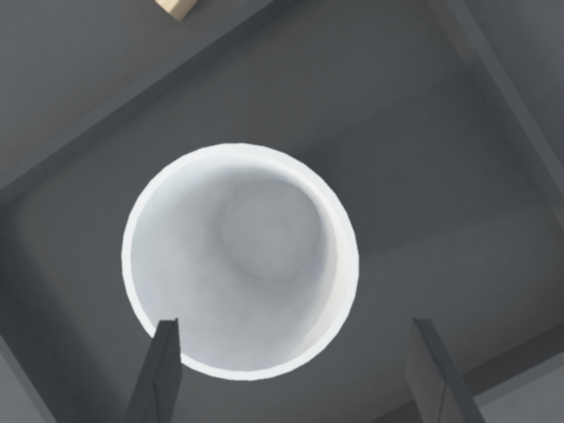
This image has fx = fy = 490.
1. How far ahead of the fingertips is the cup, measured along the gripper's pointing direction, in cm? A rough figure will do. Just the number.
14
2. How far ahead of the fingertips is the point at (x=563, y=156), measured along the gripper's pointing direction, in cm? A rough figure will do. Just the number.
14
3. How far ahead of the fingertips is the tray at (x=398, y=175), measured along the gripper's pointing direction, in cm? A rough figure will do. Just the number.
14
